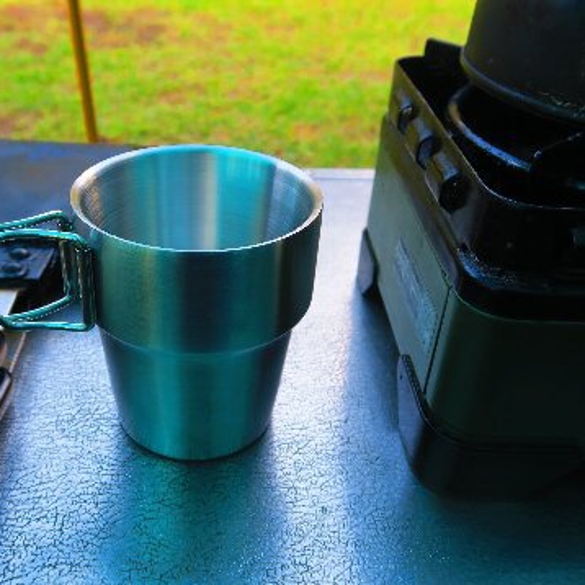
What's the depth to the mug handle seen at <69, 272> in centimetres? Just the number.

35

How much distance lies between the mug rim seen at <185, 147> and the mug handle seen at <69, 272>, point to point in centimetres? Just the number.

7

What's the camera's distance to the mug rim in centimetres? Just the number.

39

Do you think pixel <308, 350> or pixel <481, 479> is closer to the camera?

pixel <481, 479>

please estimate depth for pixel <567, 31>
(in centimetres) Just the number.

33

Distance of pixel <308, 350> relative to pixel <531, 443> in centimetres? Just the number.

12

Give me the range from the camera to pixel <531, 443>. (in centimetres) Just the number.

35

